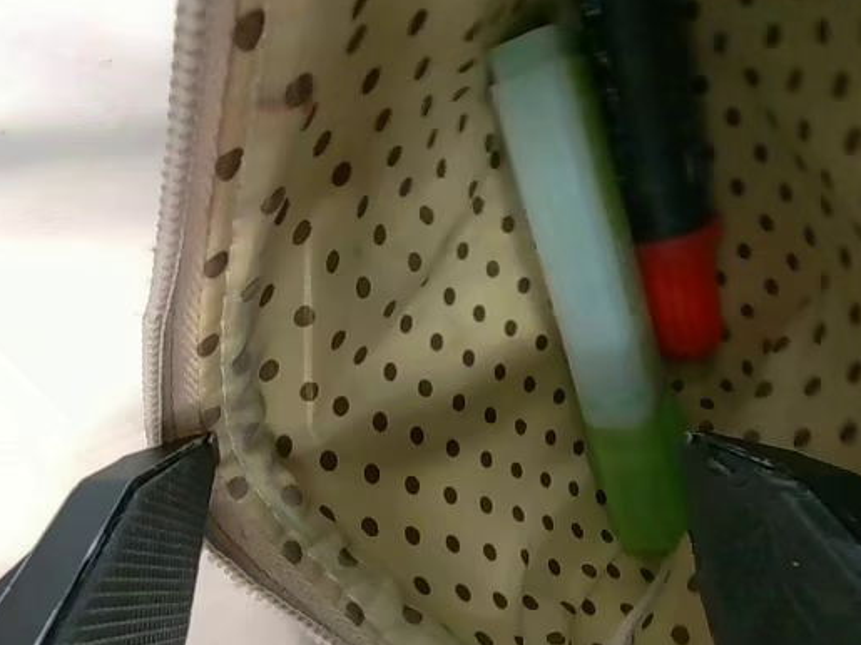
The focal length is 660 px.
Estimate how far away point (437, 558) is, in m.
0.12
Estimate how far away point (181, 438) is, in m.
0.09
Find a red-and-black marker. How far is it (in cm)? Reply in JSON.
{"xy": [636, 37], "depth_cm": 12.0}
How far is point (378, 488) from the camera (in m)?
0.12
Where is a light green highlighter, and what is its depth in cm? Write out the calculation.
Pixel: (544, 91)
Edges: (554, 304), (638, 281)
Size in the image = √((638 - 554)² + (304 - 281)²) = 87 px
Physical size ≈ 1.7 cm
Distance = focal length · physical size / size in the image = 660 · 1.7 / 87 = 12.9 cm
